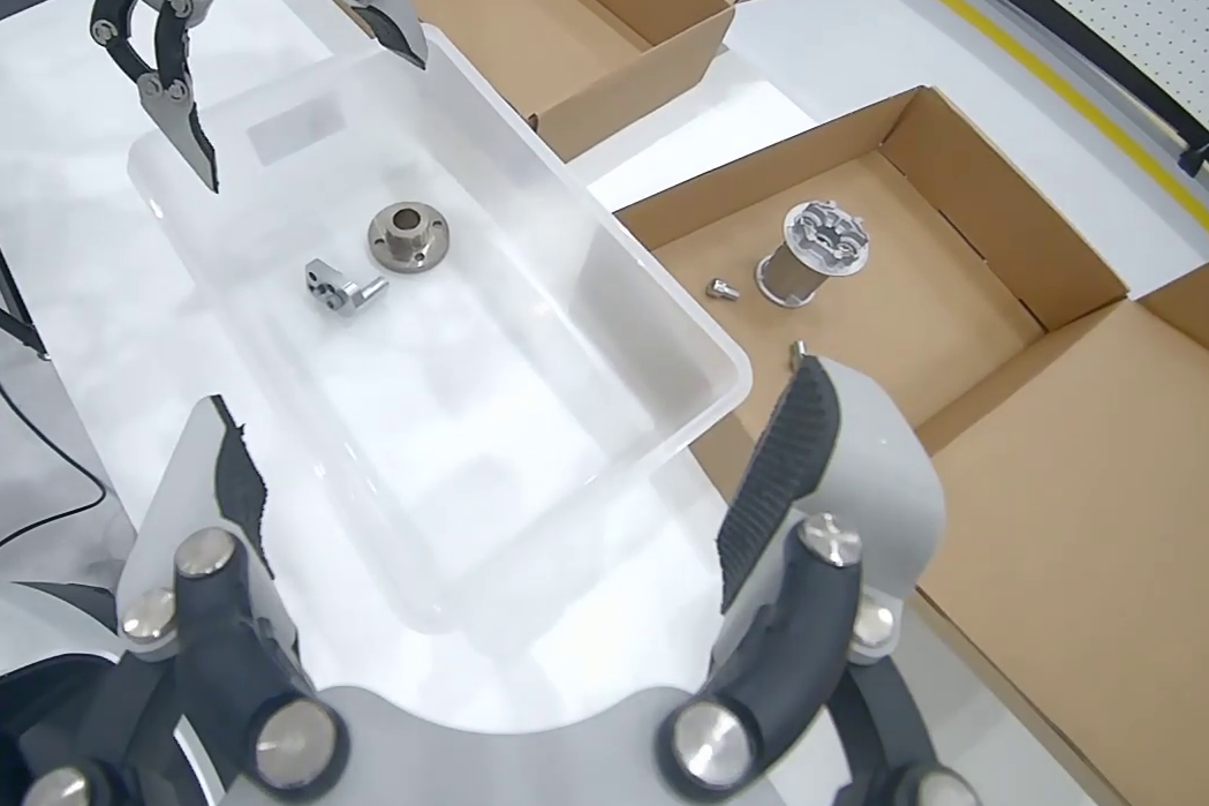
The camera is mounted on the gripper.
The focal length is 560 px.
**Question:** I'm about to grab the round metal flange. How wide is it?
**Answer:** approximately 5.6 cm

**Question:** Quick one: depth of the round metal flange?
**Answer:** approximately 36.7 cm

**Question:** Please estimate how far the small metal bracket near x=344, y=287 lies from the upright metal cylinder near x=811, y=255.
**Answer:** approximately 29.9 cm

